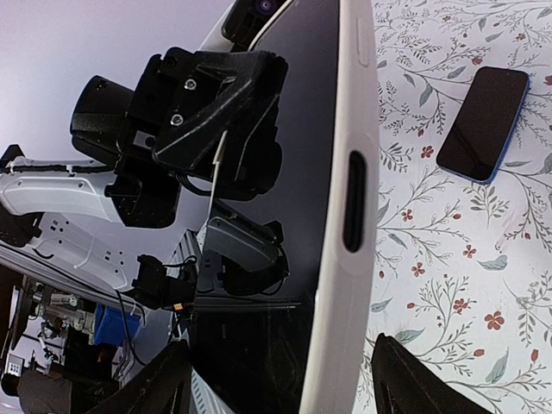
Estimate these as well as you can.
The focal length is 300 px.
Determine how far the end effector tips are from the phone @ (474, 147). Roughly is fine.
Around 28 cm to the phone @ (474, 147).
